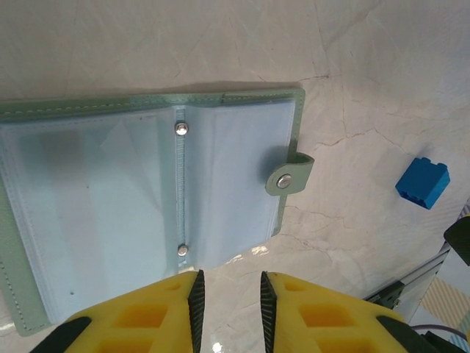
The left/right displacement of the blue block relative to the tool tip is 195 millimetres right.
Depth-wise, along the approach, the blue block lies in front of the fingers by 190 millimetres.
